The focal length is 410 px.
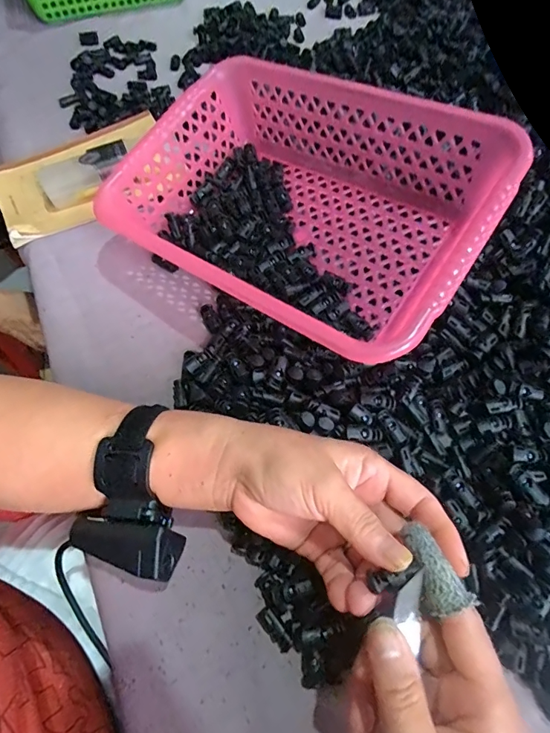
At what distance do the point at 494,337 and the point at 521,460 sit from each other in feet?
0.321

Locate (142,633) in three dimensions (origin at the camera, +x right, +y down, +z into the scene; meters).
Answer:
(-0.087, 0.175, 0.272)

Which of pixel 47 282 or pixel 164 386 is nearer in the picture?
pixel 164 386

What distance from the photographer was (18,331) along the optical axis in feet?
1.857

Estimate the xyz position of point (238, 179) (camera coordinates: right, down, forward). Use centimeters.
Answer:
(-3.8, -19.3, 42.9)

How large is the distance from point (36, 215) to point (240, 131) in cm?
24.7

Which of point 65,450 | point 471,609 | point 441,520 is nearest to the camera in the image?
point 471,609

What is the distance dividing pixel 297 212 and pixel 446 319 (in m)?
0.177

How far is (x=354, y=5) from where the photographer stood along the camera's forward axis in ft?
2.267

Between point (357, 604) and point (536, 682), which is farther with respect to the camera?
point (536, 682)

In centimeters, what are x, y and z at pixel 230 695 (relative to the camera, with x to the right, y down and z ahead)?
(-2.7, 20.4, 25.8)

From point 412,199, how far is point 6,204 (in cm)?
44.5

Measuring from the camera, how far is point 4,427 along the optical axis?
26.8 cm

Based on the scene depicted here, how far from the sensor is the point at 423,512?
24.2 centimetres

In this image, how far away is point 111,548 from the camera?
0.858ft

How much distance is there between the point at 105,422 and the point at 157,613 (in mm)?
133

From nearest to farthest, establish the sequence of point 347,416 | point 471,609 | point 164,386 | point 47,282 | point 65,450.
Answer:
point 471,609
point 65,450
point 347,416
point 164,386
point 47,282

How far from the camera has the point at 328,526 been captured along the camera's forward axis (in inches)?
10.15

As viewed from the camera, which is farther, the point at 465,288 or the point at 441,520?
the point at 465,288

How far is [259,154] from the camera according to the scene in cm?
44.6

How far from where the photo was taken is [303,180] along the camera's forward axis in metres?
0.424

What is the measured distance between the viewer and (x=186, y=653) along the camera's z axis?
0.876 ft

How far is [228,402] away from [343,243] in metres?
0.184
